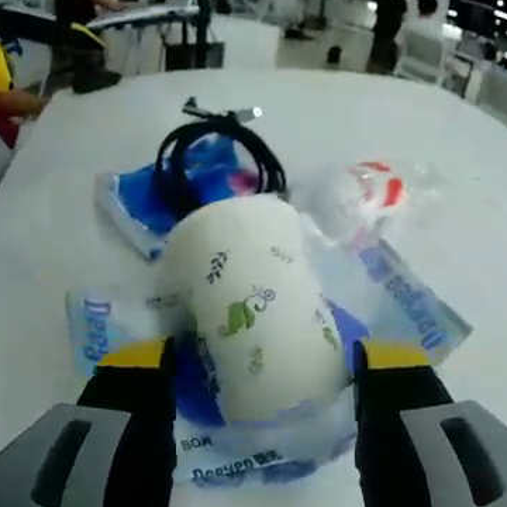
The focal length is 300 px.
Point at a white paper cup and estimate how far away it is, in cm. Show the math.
Location: (234, 261)
Edges: (196, 328), (319, 287)
Apparent size = sqrt((319 - 196)**2 + (328 - 287)**2) = 130 px
True size ~ 4.5 cm
Depth = focal length * true size / apparent size = 300 * 4.5 / 130 = 10.4 cm
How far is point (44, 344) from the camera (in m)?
0.13
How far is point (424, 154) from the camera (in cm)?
38.1
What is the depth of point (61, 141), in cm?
31.6
